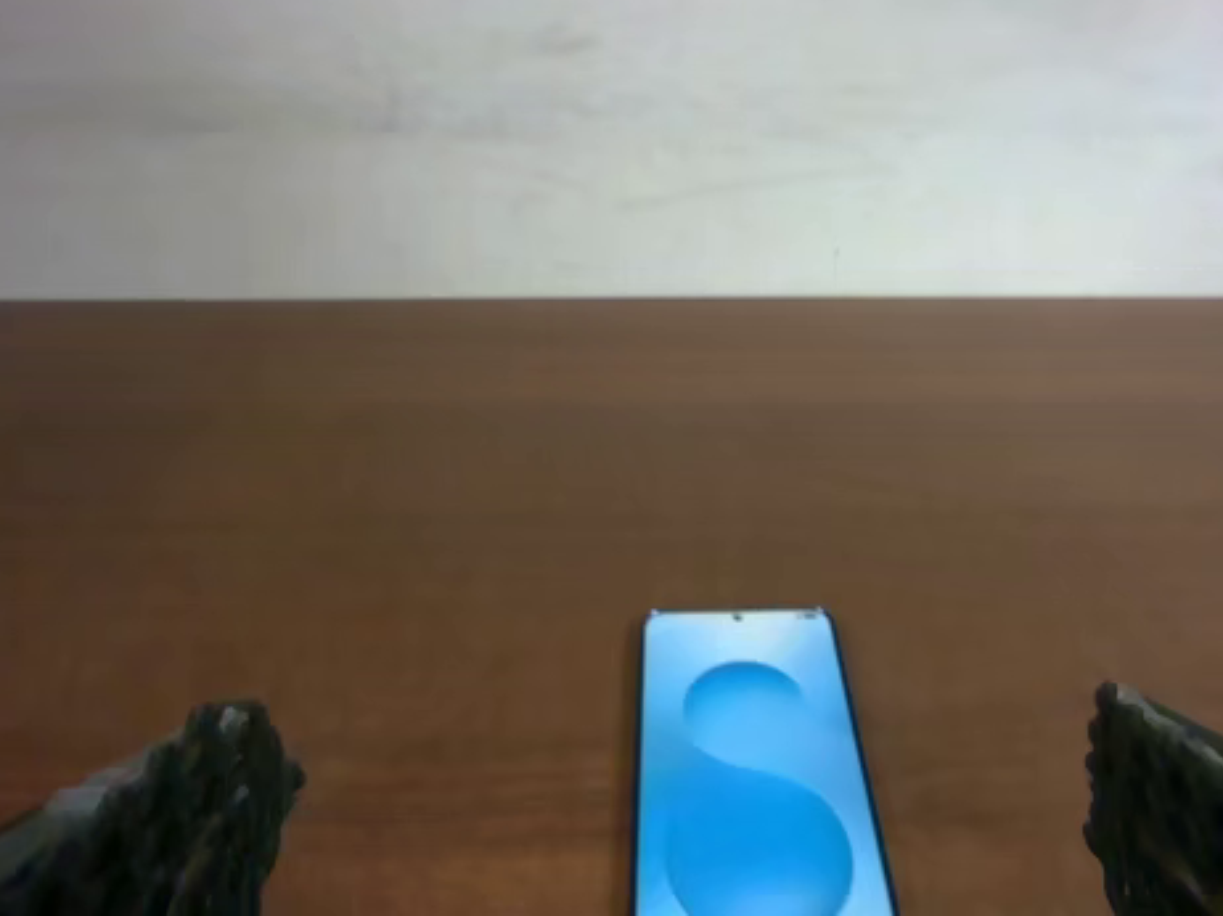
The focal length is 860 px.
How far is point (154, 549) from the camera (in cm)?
37.2
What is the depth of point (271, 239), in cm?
57.5
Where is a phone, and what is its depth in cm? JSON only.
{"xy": [755, 808], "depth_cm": 26.7}
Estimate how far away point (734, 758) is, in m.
0.282
